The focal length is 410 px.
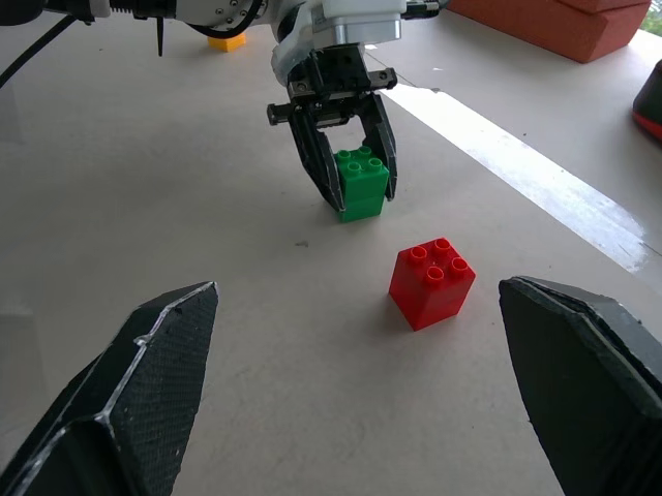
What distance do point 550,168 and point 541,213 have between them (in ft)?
0.198

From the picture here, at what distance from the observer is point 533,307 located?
0.272 feet

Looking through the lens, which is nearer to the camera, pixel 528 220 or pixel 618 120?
pixel 528 220

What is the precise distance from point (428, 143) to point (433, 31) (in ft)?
0.856

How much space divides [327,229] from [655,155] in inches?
11.79

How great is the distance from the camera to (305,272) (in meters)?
0.251

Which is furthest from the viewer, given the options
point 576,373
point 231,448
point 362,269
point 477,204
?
point 477,204

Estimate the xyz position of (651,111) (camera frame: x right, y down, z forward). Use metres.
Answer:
(0.299, -0.126, 0.366)

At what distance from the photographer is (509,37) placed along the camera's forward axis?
0.516 metres

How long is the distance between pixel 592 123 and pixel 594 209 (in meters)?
0.134

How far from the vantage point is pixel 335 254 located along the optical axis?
10.26 inches

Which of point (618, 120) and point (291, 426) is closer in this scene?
point (291, 426)

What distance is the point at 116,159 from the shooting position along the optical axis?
32.7 cm

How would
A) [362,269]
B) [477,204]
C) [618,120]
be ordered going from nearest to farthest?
[362,269], [477,204], [618,120]

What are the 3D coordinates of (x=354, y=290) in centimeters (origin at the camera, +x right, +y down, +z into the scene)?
(1.7, 2.5, 24.2)

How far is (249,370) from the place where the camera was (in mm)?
208

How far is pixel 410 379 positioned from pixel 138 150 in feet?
0.917

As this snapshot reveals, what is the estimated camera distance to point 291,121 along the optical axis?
0.270m

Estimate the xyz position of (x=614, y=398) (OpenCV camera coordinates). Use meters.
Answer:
(0.044, 0.023, 0.061)

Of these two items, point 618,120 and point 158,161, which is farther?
point 618,120

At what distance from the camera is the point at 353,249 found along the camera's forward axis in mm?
264

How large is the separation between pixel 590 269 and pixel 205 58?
1.401 ft

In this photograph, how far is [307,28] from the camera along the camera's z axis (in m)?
0.237
